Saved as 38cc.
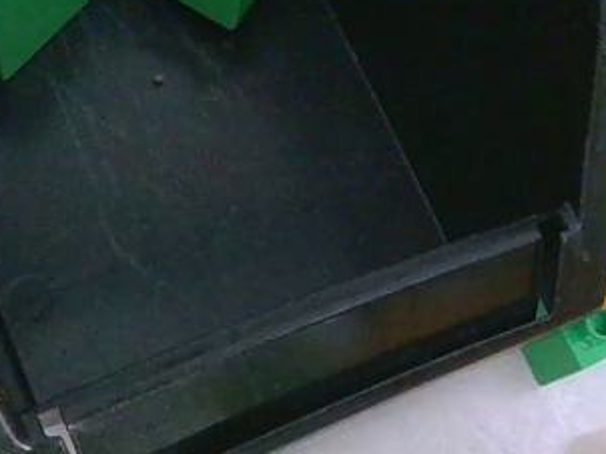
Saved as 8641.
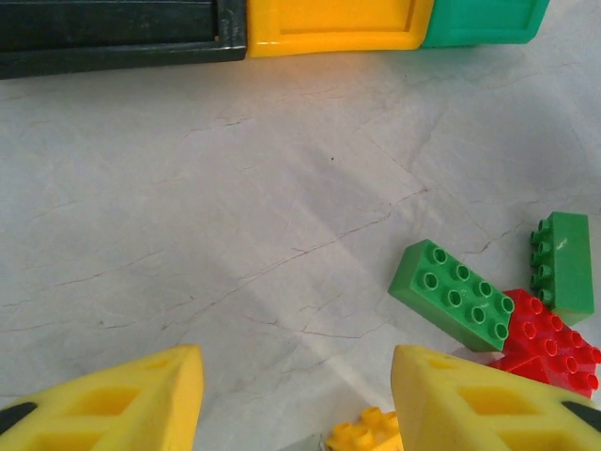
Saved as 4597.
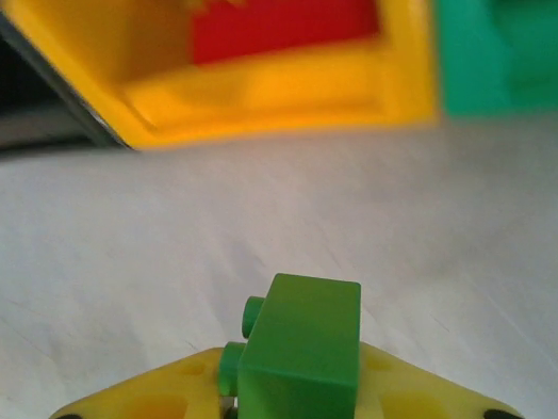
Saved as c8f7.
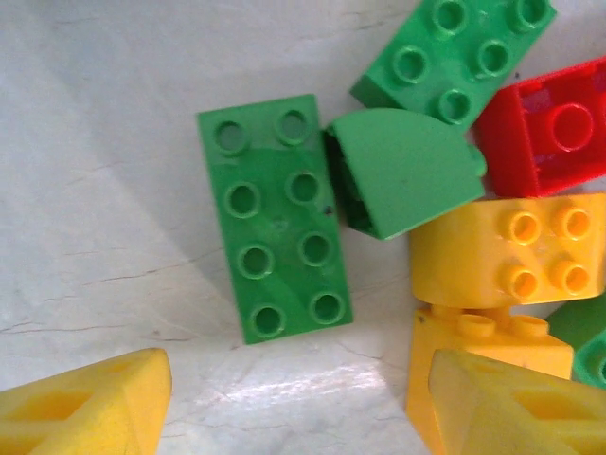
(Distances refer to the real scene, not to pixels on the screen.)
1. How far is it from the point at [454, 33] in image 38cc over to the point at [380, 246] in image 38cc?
~50 mm
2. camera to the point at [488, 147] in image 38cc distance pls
~161 mm
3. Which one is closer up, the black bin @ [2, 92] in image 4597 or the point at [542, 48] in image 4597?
The point at [542, 48] in image 4597
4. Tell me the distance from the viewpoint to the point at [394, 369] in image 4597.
~77 mm
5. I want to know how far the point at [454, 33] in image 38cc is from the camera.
~161 mm
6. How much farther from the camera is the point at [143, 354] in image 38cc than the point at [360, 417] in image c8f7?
35 mm
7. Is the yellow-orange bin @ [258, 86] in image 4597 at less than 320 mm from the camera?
Yep
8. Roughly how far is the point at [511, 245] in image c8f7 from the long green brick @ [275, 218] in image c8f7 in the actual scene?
~68 mm
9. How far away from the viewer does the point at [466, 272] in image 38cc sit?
~135 mm
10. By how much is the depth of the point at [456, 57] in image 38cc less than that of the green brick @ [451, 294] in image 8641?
28 mm
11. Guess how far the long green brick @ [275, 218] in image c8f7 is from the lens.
~96 mm
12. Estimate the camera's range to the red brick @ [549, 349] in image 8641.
~199 mm
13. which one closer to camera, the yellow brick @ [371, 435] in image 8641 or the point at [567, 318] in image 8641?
The yellow brick @ [371, 435] in image 8641
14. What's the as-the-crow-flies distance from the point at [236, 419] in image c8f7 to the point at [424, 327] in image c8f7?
~69 mm
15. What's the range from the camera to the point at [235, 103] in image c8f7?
~113 mm
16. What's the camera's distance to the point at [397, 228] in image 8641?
~217 mm
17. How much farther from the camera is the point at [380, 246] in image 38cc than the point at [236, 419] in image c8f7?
59 mm
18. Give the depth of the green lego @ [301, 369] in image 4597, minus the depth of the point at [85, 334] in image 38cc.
-98 mm
